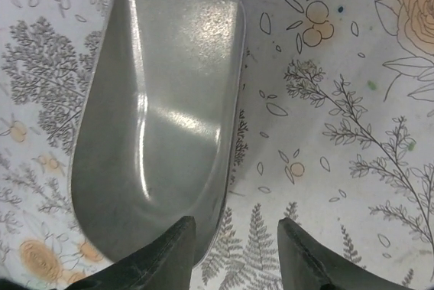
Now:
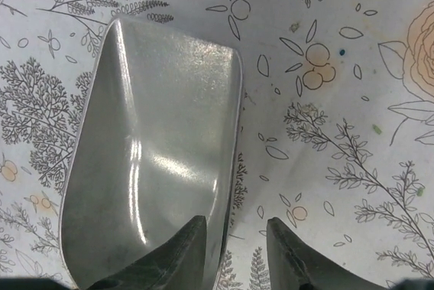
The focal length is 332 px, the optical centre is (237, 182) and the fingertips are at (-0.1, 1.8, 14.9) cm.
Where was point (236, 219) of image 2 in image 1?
[237, 176]
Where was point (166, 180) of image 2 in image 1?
[171, 137]
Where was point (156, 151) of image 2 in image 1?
[161, 108]
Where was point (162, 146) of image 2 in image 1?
[167, 103]
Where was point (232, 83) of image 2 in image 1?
[236, 38]
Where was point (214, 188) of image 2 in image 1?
[216, 145]
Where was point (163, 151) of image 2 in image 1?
[169, 107]
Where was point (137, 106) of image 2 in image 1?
[144, 61]
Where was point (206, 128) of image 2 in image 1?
[210, 86]
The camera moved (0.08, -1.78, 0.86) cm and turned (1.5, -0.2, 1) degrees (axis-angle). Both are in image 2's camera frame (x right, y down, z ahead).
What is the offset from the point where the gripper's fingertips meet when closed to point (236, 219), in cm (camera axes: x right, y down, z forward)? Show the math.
Match in image 1: (237, 176)
Lens distortion: small
Without the rotation = (237, 176) rotated by (-1.5, 0.2, -1) degrees = (238, 185)
Parallax in y = 185 - 219 = -34 px
Pixels from centre = 185 - 182 = 3 px
Depth = (focal length * move down - pixels from centre * move ahead) / parallax = (332 * (-1.78) - 3 * 0.86) / (-34) = (-590.96 - 2.58) / (-34) = -593.54 / (-34) = 17.5 cm
Right of the camera = (x - centre x) * depth / focal length = (236 - 237) * 17.5 / 332 = -0.1 cm
Down from the camera = (y - centre y) * depth / focal length = (219 - 182) * 17.5 / 332 = 2.0 cm
From the fingertips = (right, down, depth) - fingertips = (-0.1, 2.0, 17.5) - (-0.1, 1.8, 14.9) = (0.0, 0.2, 2.6) cm
Between the fingers? no
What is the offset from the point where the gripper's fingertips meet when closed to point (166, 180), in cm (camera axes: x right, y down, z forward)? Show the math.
Match in image 1: (171, 137)
Lens distortion: small
Without the rotation = (171, 137) rotated by (-1.5, 0.2, -1) degrees = (172, 147)
Parallax in y = 147 - 180 = -33 px
Pixels from centre = 147 - 182 = -35 px
Depth = (focal length * move down - pixels from centre * move ahead) / parallax = (332 * (-1.78) - (-35) * 0.86) / (-33) = (-590.96 - (-30.1)) / (-33) = -560.86 / (-33) = 17.0 cm
Right of the camera = (x - centre x) * depth / focal length = (166 - 237) * 17.0 / 332 = -3.6 cm
Down from the camera = (y - centre y) * depth / focal length = (180 - 182) * 17.0 / 332 = -0.1 cm
From the fingertips = (right, down, depth) - fingertips = (-3.6, -0.1, 17.0) - (-0.1, 1.8, 14.9) = (-3.5, -1.9, 2.1) cm
Between the fingers? no
